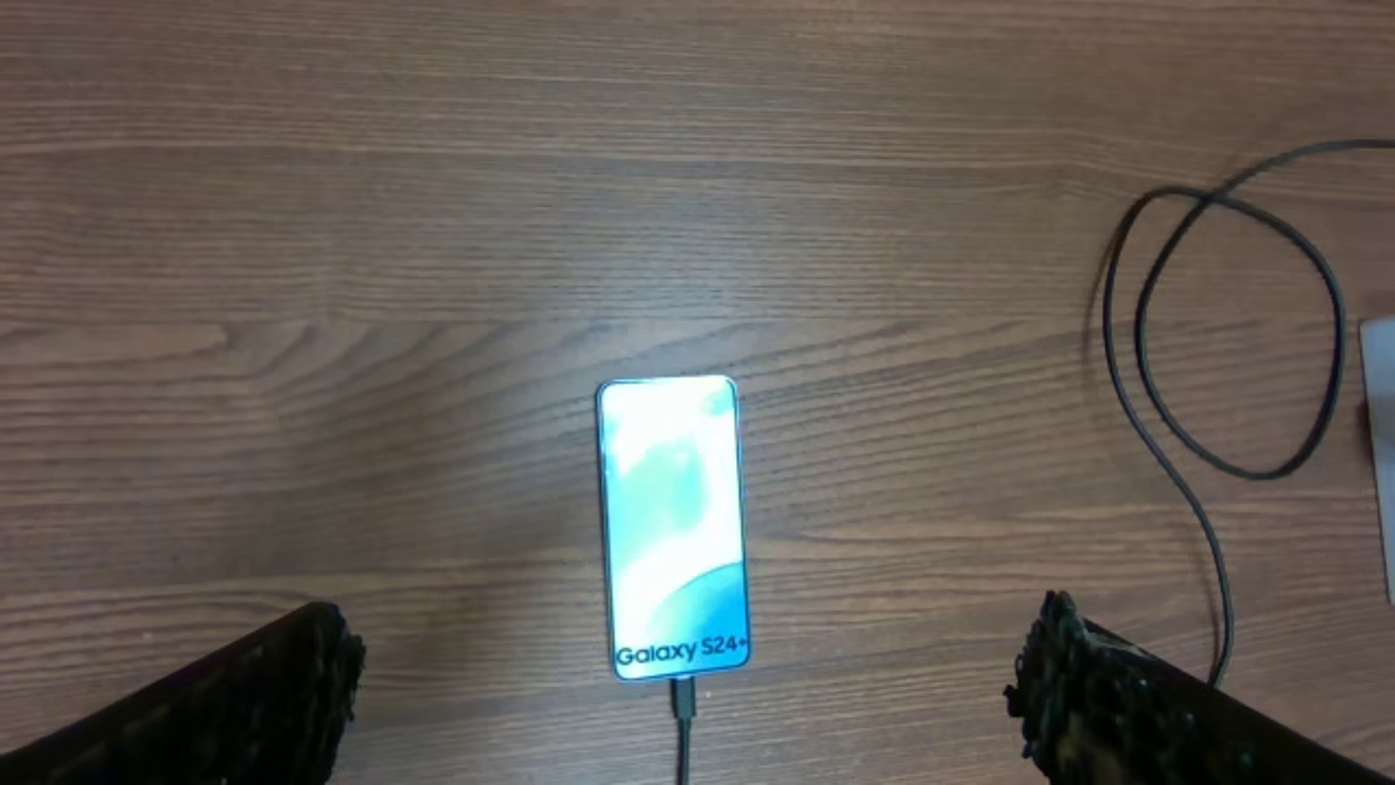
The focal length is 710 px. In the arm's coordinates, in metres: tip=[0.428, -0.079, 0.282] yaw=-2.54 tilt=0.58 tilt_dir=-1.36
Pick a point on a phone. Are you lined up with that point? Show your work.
Phone: at (670, 432)
Spot straight below the gripper: (565, 498)
Offset right in the image: about 0.054 m
Offset up in the image: about 0.034 m
Image right, in the arm's axes = (cos(yaw), sin(yaw)) = (cos(-2.54), sin(-2.54)) = (-0.824, -0.566)
Image up, in the arm's axes = (-sin(yaw), cos(yaw)) = (0.566, -0.824)
Move = offset right * image right + offset up * image up = 0.054 * (-0.824, -0.566) + 0.034 * (0.566, -0.824) = (-0.025, -0.059) m
Target = tip + move = (0.428, -0.079) + (-0.025, -0.059) = (0.403, -0.138) m
Distance to move = sqrt((-0.025)^2 + (-0.059)^2) = 0.064 m
Lined up (within 0.02 m)? 0.064 >= 0.02, so no
